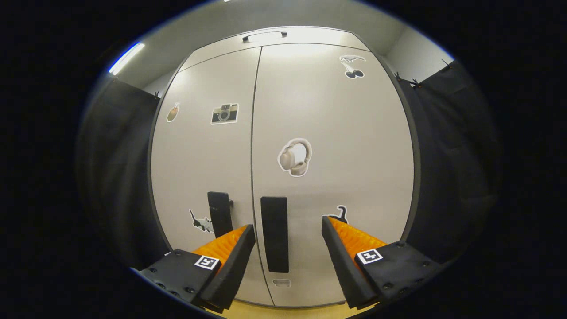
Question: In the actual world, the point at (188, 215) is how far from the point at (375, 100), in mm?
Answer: 409 millimetres.

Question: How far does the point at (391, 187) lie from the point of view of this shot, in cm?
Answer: 17.1 centimetres.

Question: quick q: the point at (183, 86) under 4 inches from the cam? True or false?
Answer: False.

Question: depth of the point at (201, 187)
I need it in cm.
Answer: 20.4 centimetres.

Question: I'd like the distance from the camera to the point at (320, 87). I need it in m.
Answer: 0.195 metres.

